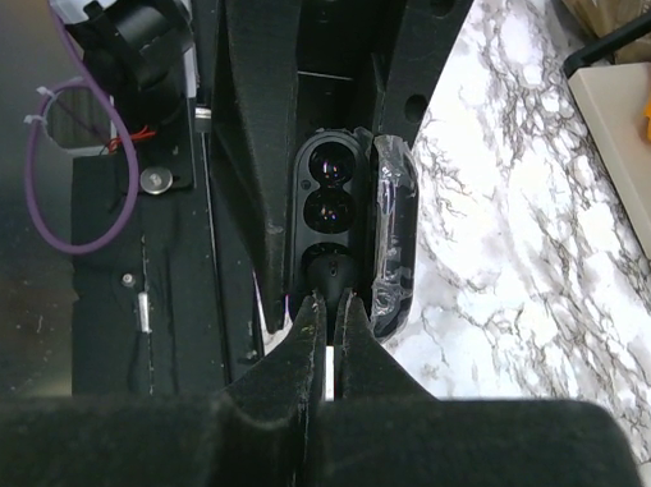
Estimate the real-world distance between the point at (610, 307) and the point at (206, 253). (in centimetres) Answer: ~39.7 cm
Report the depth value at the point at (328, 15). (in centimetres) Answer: ~15.1 cm
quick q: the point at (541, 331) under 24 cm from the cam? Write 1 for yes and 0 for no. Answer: 0
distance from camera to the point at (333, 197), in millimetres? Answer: ~166 mm
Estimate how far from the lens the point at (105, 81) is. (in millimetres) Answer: ~433 mm
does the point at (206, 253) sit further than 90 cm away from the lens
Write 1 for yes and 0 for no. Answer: 0
